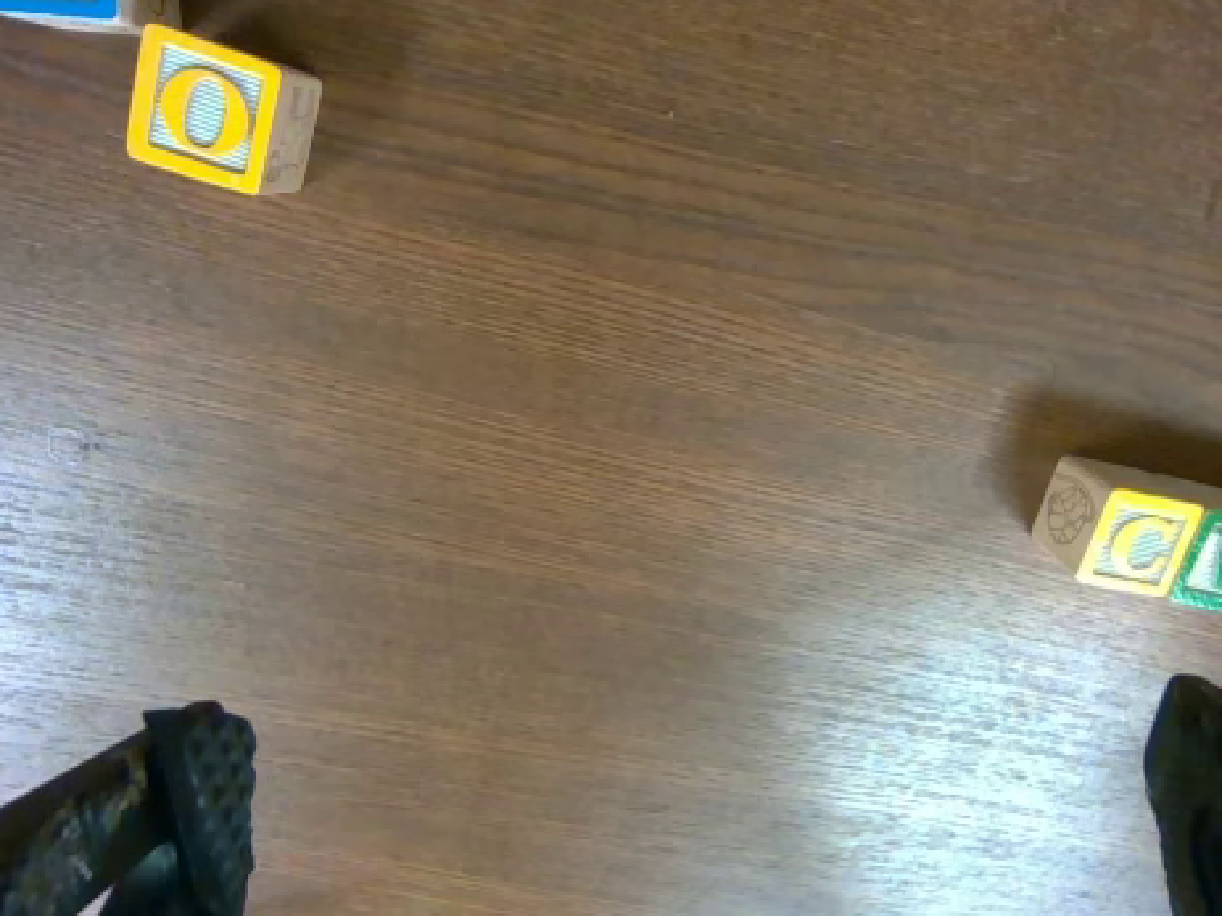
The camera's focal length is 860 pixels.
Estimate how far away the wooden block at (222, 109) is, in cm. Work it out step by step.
Actual size ≈ 3.0 cm
Edge pixels: (200, 178), (241, 53)
Size in pixels = √((241 - 200)² + (178 - 53)²) = 132 px
Distance = focal length × actual size / size in pixels = 860 × 3.0 / 132 = 19.5 cm
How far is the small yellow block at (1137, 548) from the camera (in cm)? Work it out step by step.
Actual size ≈ 2.9 cm
Edge pixels: (1121, 588), (1158, 498)
Size in pixels = √((1158 - 1121)² + (588 - 498)²) = 97 px
Distance = focal length × actual size / size in pixels = 860 × 2.9 / 97 = 25.7 cm
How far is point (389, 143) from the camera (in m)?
0.23
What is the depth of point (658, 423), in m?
0.26
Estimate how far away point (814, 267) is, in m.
0.24
